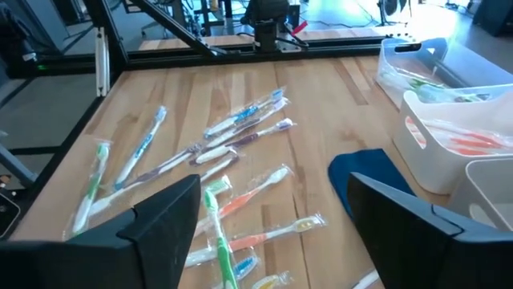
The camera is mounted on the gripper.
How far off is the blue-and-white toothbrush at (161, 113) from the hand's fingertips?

roughly 42.5 cm

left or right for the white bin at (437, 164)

right

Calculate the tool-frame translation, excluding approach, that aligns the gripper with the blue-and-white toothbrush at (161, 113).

left: 18.6 cm, down: 6.5 cm

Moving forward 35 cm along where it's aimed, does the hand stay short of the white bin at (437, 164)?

nope

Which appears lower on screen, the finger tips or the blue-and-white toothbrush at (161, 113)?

the finger tips

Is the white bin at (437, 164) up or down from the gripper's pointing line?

down

